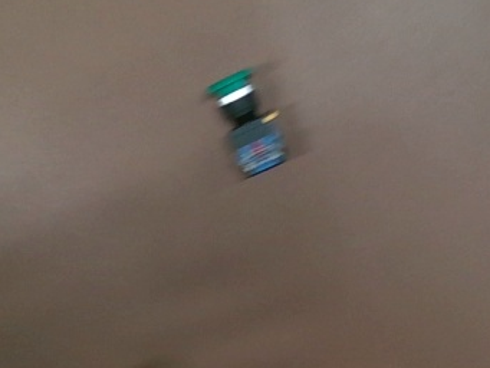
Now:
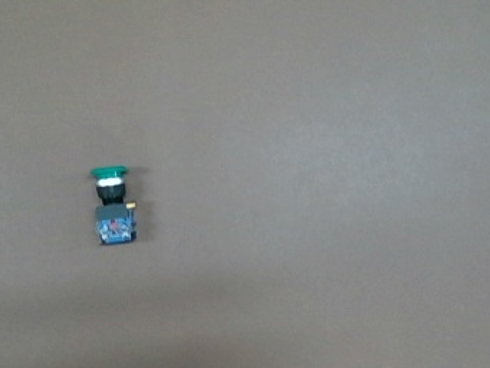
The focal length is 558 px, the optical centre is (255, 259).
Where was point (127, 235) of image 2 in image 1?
[276, 156]
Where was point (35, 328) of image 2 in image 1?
[200, 295]
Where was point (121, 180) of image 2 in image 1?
[248, 88]
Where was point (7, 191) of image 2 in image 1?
[118, 147]
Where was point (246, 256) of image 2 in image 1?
[434, 137]
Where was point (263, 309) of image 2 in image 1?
[473, 198]
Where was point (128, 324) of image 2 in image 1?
[306, 261]
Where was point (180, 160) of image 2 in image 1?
[315, 36]
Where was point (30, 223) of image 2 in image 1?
[156, 176]
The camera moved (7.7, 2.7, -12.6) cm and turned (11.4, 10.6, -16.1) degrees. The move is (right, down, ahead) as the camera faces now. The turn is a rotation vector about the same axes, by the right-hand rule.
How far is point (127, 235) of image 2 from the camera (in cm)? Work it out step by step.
Match in image 1: (276, 156)
Lens distortion: small
Corrected for the turn = (276, 156) rotated by (-11.4, -10.6, 16.1) degrees = (186, 262)
Parallax in x = 186 - 127 = 59 px
Pixels from centre = 186 - 255 = -69 px
Depth = (focal length * move right - pixels from centre * move ahead) / parallax = (558 * 7.7 - (-69) * (-12.6)) / 59 = (4296.6 - 869.4) / 59 = 3427.2 / 59 = 58.1 cm
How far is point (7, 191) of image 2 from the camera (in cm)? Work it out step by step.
Match in image 1: (118, 147)
Lens distortion: small
Corrected for the turn = (118, 147) rotated by (-11.4, -10.6, 16.1) degrees = (32, 206)
Parallax in x = 32 - 7 = 25 px
Pixels from centre = 32 - 255 = -223 px
Depth = (focal length * move right - pixels from centre * move ahead) / parallax = (558 * 7.7 - (-223) * (-12.6)) / 25 = (4296.6 - 2809.8) / 25 = 1486.8 / 25 = 59.5 cm
